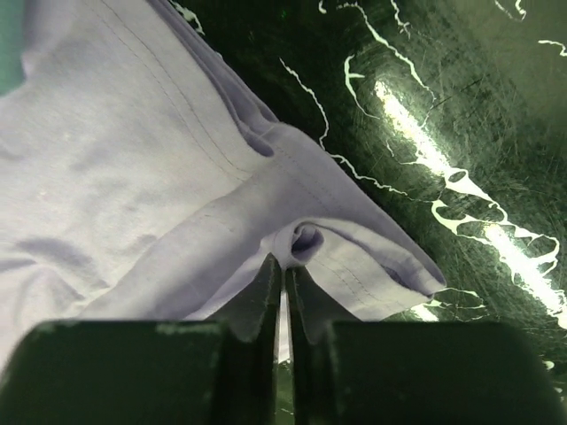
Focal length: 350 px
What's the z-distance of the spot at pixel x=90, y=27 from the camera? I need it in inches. 5.3
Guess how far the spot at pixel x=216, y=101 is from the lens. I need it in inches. 5.6
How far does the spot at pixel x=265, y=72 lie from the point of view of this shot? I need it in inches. 5.3
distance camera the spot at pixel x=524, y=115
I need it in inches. 5.3
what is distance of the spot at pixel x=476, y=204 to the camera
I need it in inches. 6.3
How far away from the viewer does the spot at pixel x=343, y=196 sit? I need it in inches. 6.4
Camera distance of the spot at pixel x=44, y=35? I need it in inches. 5.3
